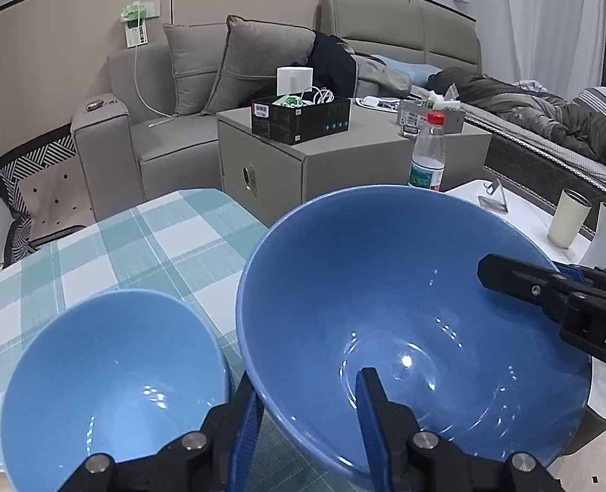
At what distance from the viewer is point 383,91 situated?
1330 millimetres

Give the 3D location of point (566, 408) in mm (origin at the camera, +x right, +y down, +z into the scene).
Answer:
(119, 68, 99)

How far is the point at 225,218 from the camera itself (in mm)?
480

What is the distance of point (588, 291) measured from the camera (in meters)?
0.098

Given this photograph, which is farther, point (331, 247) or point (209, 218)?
point (209, 218)

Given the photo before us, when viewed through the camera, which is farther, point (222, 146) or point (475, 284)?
point (222, 146)

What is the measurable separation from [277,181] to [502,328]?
22.49 inches

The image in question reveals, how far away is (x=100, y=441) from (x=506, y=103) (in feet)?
5.981

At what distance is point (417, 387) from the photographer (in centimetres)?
17.7

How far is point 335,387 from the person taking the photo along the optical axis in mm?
166

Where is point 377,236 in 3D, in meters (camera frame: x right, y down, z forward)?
(0.046, -0.007, 0.201)

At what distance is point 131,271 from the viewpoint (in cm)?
38.2

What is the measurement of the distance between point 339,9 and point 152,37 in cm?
108.4

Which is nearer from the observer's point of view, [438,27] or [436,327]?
[436,327]

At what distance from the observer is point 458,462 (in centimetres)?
5.9

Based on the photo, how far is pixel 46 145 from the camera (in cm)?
124.7

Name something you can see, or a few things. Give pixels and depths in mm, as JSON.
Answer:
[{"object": "cup", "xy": [569, 225], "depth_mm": 599}, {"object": "teal checked cloth", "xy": [109, 257], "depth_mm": 403}]

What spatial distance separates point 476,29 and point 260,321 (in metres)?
3.657
